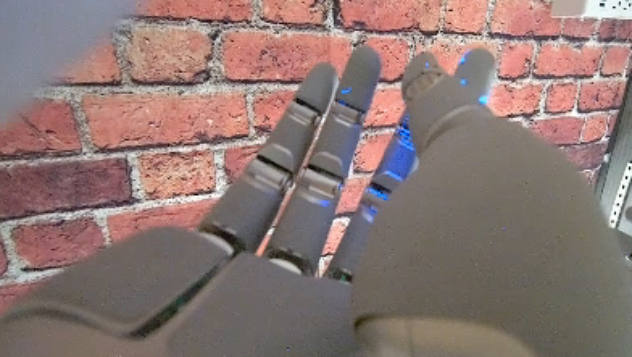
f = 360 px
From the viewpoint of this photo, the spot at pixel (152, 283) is 2.7 in away.
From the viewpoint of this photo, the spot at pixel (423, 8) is 21.3 in away.
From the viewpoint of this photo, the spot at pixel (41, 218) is 19.0 in away.
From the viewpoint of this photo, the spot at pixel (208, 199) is 20.9 in away.
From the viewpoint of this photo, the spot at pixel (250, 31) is 19.0 in away.
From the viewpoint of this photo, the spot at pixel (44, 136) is 18.1 in away.
